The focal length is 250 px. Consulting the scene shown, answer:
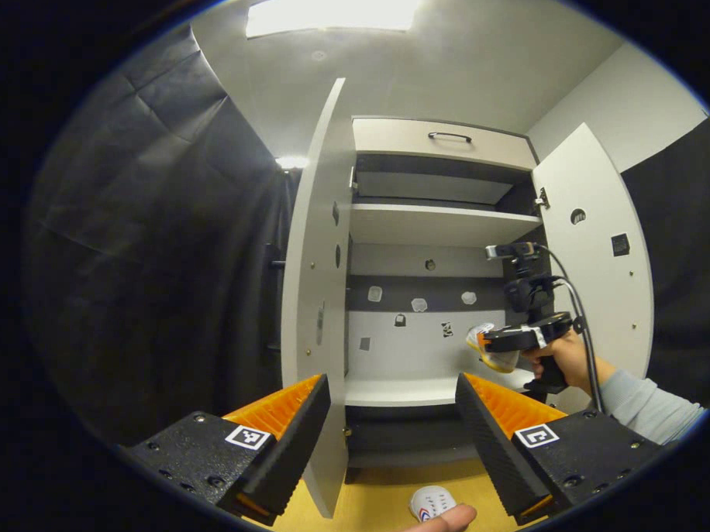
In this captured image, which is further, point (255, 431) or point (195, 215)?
point (195, 215)

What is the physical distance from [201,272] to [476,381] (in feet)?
2.585

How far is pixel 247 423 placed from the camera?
0.086 meters

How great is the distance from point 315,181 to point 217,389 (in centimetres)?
82.2

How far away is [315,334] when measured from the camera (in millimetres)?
244

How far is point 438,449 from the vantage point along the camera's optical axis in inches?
18.59

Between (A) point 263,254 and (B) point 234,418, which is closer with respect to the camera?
(B) point 234,418

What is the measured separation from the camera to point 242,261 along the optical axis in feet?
2.865

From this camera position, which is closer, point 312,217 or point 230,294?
point 312,217

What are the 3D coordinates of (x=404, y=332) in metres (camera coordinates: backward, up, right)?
(-0.637, -0.206, 0.129)

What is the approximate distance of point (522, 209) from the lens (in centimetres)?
55.2

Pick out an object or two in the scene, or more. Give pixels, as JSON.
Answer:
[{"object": "yellow floor", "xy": [377, 504]}]

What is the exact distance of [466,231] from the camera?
57.2cm

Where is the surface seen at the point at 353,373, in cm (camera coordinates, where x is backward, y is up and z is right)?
(-61.9, -33.3, -1.2)

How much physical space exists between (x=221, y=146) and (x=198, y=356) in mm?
790

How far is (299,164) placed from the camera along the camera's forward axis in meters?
1.127

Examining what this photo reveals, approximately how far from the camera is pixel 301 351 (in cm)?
20.0

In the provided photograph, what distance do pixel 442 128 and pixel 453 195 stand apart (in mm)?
248
